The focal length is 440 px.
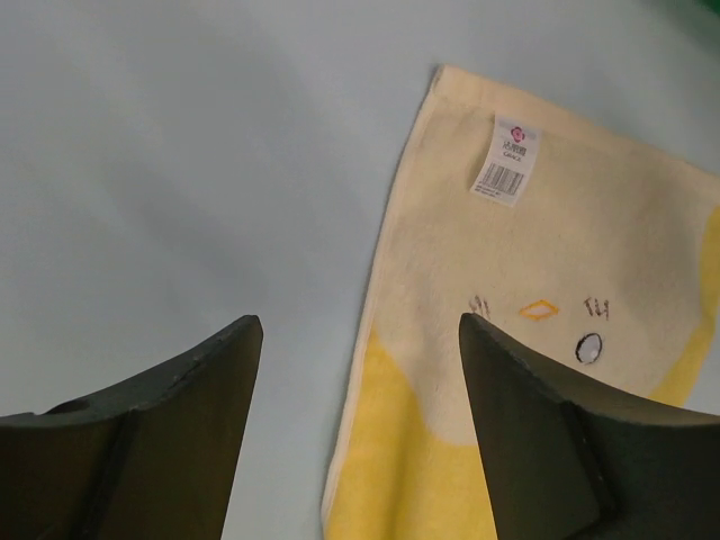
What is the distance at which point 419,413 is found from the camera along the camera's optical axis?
10.29 inches

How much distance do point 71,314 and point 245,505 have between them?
145mm

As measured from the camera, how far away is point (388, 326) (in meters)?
0.25

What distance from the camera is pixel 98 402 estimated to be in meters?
0.08

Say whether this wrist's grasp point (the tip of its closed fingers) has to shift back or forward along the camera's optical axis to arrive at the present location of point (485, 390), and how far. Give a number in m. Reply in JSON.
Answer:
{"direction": "back", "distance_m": 0.028}

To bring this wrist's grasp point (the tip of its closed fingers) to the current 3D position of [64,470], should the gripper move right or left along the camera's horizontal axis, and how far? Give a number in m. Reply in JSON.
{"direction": "left", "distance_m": 0.035}

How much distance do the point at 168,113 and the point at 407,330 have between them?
0.552 ft

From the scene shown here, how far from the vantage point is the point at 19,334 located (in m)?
0.22

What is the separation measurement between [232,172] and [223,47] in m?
0.06

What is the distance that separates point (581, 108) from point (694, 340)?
0.17 m

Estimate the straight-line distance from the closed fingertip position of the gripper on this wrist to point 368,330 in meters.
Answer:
0.10

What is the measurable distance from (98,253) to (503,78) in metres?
0.23

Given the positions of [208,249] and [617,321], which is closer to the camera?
[208,249]

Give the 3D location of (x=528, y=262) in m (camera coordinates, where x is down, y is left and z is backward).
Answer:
(-0.006, -0.097, -0.258)

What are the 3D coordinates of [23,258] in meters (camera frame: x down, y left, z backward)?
(-0.008, 0.166, -0.212)

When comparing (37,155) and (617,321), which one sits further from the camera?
(617,321)

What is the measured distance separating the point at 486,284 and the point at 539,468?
0.18 metres

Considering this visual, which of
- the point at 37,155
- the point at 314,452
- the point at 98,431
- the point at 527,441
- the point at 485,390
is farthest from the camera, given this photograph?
the point at 314,452

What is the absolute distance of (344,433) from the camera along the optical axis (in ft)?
0.84

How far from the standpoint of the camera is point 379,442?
261 millimetres

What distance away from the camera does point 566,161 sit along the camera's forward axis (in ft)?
0.83

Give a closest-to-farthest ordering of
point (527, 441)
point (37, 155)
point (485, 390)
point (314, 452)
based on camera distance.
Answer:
point (527, 441) < point (485, 390) < point (37, 155) < point (314, 452)

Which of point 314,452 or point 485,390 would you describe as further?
point 314,452

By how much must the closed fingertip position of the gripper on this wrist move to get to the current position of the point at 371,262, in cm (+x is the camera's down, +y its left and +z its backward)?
(-2.4, -0.6, -9.4)

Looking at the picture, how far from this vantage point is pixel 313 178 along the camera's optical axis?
0.23 metres

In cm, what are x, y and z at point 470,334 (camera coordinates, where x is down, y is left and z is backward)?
(1.9, -3.4, -13.8)

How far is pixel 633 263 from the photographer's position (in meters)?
0.27
